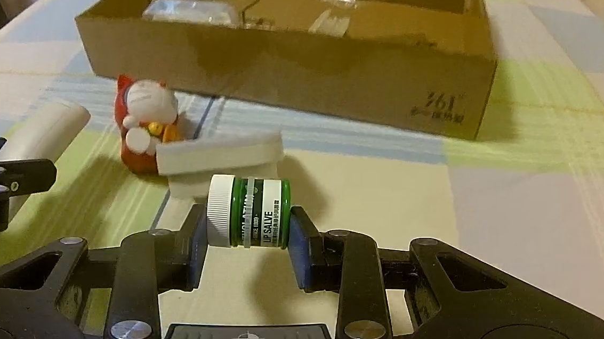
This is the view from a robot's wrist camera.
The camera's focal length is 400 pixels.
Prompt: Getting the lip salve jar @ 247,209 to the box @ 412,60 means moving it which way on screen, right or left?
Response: right

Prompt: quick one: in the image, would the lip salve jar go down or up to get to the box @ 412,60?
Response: up

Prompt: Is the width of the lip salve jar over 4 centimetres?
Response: no

